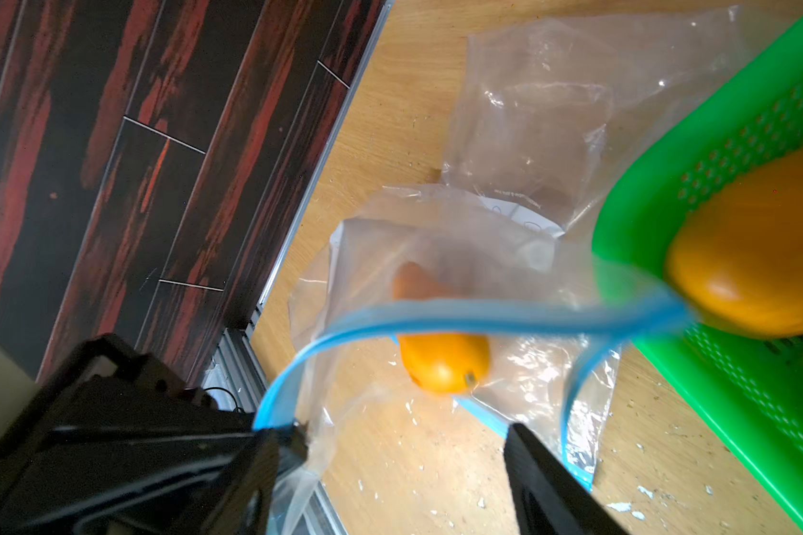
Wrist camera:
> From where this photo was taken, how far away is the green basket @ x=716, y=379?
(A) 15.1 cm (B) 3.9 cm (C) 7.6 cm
A
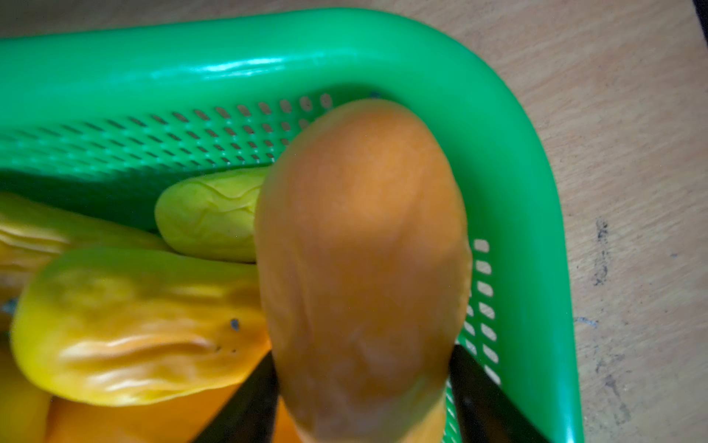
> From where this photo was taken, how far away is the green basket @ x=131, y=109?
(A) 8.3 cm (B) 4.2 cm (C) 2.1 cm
A
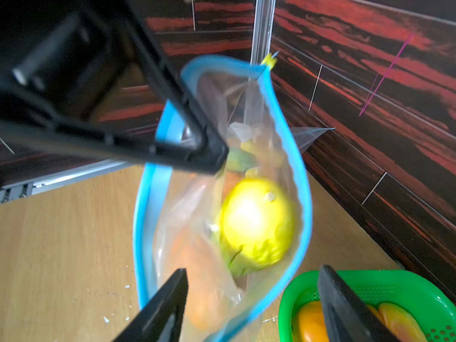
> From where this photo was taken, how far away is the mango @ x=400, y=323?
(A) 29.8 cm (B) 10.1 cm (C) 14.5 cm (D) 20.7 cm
A
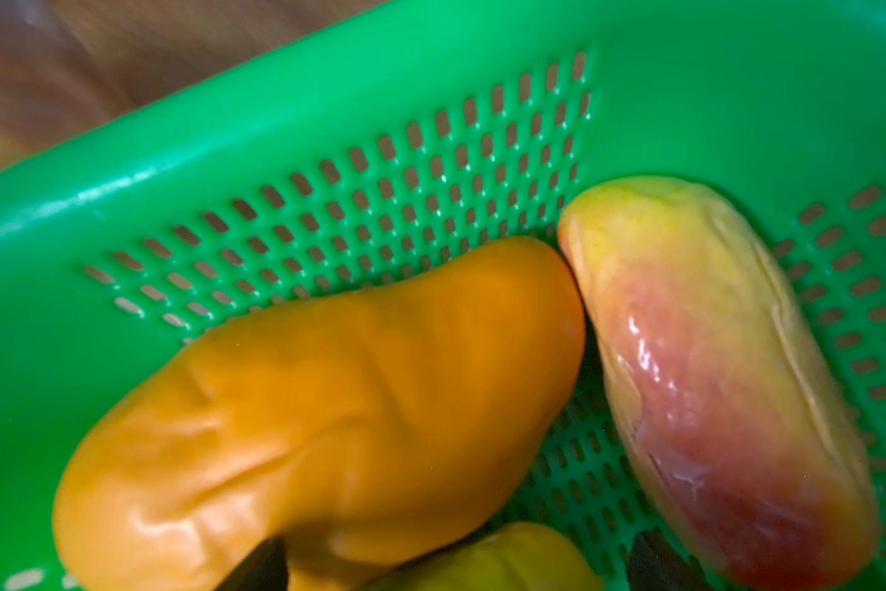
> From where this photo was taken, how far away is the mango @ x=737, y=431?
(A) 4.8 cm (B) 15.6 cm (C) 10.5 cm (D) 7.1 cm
C
